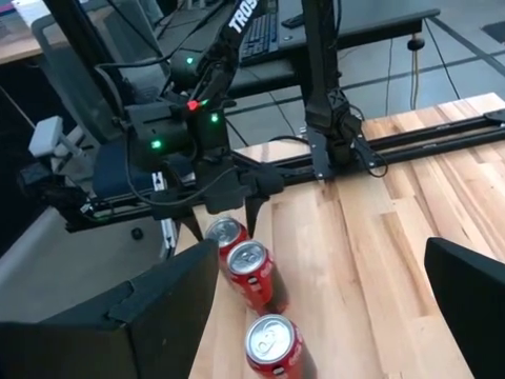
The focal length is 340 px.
How much left-right adjustment before the fingers are lined up with the canned beverage @ (256, 277)? Tell me briefly.

Close to 6 centimetres left.

Up-down offset from the TCP line to the red cola can @ (277, 352), per the wrist camera? Tell me briefly.

Nudge it 23 centimetres down.

How big a vertical shift, in the gripper frame, aims the gripper at the canned beverage @ (256, 277)? Tell me briefly.

20 centimetres down.

Left/right offset of the red cola can @ (277, 352) with respect to the end effector? Tell me briefly.

About 3 centimetres left, I think.

Give the depth of the red cola can @ (277, 352) relative to the camera. Tell me briefly.

Roughly 36 centimetres.

